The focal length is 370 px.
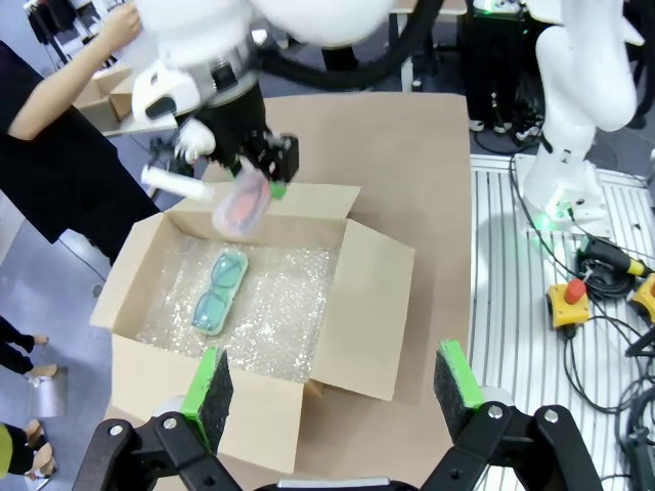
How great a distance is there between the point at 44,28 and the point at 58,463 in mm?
3275

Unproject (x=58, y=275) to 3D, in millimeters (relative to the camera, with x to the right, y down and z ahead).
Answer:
(-1789, 164, 2021)

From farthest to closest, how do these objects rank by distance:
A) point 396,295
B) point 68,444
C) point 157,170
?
point 68,444, point 396,295, point 157,170

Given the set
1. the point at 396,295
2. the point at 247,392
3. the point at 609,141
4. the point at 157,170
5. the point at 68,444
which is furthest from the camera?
the point at 609,141

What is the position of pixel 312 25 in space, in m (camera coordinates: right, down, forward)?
(-0.011, -0.170, 0.244)

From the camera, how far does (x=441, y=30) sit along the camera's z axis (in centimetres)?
261.0

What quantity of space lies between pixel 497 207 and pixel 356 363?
567mm

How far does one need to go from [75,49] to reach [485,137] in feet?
10.943

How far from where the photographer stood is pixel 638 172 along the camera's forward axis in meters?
1.595

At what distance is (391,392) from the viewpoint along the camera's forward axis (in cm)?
42.9

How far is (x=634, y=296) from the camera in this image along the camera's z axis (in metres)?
0.593

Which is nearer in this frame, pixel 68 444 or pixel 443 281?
pixel 443 281

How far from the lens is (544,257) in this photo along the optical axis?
71.7cm

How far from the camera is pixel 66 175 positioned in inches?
29.99

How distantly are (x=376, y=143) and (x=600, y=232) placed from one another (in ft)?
1.845

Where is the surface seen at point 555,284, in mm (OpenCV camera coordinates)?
(452, 67, 639)

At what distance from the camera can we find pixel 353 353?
45.9 centimetres

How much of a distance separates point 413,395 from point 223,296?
350 mm

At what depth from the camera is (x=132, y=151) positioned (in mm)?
2587

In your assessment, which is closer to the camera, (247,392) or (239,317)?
(247,392)

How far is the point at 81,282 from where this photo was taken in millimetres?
1941

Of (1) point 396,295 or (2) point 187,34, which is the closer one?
(2) point 187,34

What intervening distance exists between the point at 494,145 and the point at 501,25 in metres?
0.708
